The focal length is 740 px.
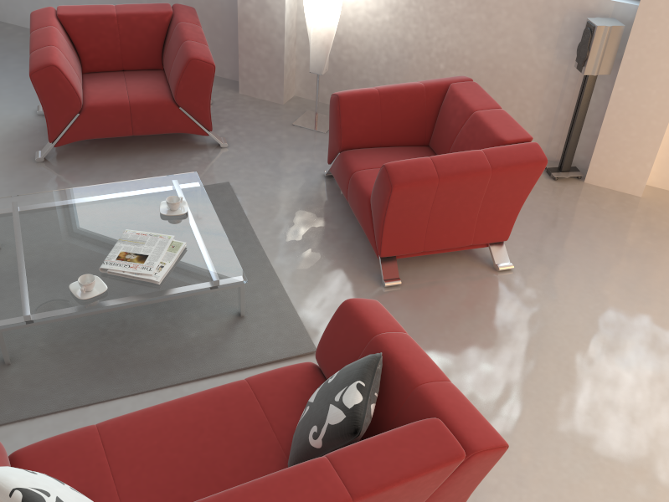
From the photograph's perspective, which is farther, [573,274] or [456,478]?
[573,274]

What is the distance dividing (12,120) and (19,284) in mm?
2365

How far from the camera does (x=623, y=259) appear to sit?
4538mm

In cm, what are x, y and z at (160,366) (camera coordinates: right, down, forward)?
(-84, 55, 357)

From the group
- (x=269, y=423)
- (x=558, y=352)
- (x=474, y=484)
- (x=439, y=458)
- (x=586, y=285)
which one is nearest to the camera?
(x=439, y=458)

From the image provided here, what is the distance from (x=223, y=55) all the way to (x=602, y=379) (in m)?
4.08

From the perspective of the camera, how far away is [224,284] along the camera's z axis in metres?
3.65

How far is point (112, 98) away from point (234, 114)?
1.07 metres

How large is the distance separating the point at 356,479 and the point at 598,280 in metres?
2.64

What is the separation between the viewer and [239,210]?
4.70m

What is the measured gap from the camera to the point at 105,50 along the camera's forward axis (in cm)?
533

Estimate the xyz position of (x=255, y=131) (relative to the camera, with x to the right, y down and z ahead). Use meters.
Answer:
(-0.59, -0.89, 5.58)

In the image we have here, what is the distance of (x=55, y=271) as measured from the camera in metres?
3.65

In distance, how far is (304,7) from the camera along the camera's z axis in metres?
5.31

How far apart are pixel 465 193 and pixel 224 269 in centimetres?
136

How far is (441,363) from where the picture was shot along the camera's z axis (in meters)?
3.71

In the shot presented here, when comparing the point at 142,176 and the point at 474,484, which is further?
the point at 142,176

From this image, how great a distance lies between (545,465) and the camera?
3.23 m

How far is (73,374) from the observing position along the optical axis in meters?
3.49

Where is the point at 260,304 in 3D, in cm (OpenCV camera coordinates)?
(-39, 29, 398)

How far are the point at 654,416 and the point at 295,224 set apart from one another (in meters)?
2.31

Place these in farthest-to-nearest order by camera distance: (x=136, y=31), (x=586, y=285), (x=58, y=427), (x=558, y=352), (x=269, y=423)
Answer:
(x=136, y=31) → (x=586, y=285) → (x=558, y=352) → (x=58, y=427) → (x=269, y=423)

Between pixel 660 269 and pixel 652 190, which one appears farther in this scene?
pixel 652 190
